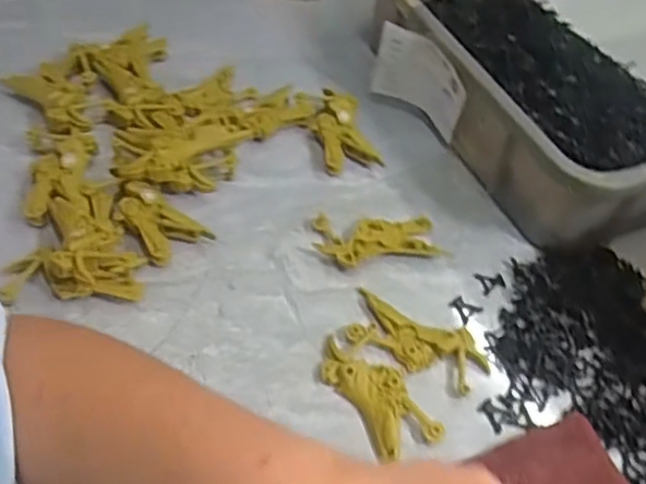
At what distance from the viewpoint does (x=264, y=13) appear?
77.1 centimetres

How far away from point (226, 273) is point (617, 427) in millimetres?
292

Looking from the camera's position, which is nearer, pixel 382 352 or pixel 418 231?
pixel 382 352

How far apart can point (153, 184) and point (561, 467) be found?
0.357 m

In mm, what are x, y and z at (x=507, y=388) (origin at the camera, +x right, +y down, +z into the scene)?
(128, 102, 472)

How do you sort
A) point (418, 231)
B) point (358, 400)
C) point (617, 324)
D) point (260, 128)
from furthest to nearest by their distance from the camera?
1. point (260, 128)
2. point (418, 231)
3. point (617, 324)
4. point (358, 400)

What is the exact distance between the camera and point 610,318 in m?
0.497

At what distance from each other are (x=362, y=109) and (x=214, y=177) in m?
0.170

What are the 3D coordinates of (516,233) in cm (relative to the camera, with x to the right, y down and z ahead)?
(16.1, -0.7, 56.7)

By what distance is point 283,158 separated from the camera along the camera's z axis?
0.604 metres

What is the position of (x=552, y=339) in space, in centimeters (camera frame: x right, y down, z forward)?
(16.4, 7.0, 48.8)

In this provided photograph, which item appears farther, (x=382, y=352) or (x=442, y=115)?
(x=442, y=115)

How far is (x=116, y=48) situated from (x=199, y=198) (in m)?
0.208

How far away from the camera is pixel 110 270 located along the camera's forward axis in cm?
48.4

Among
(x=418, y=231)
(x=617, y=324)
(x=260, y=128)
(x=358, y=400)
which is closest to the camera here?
(x=358, y=400)

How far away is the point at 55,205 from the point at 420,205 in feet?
0.970

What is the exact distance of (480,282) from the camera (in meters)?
0.530

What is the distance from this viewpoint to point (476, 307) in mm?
513

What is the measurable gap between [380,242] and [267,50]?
30.0cm

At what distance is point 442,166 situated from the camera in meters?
0.621

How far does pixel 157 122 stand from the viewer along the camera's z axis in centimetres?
61.3

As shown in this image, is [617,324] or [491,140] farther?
[491,140]

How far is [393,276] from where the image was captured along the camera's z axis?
52.4 cm
